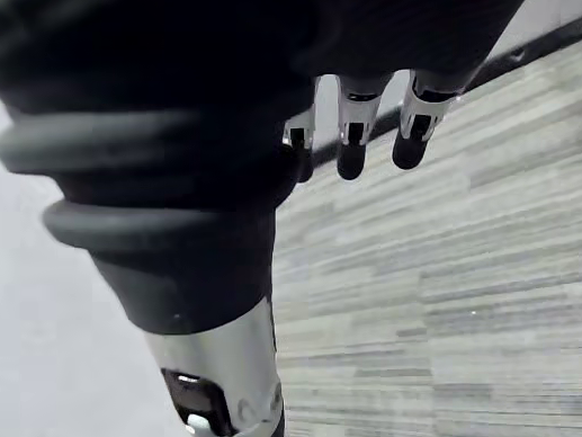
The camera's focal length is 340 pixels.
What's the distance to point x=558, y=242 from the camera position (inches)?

20.5 in

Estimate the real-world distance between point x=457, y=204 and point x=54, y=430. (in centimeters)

87.3 cm

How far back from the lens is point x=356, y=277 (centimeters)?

75.9 cm

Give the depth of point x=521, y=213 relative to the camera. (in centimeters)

57.4 cm

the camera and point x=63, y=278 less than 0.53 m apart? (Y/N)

N

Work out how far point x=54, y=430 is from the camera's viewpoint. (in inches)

24.0 in

